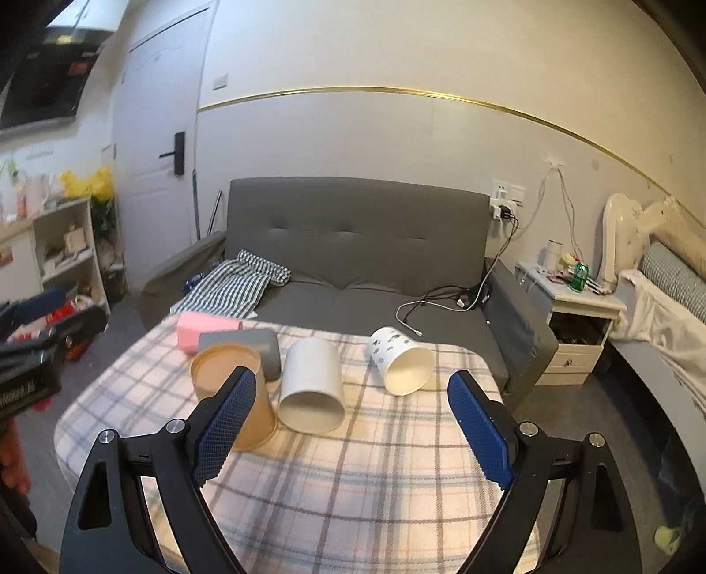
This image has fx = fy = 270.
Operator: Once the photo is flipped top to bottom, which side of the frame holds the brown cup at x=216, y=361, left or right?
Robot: left
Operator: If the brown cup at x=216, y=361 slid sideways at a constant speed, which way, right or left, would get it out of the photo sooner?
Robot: left
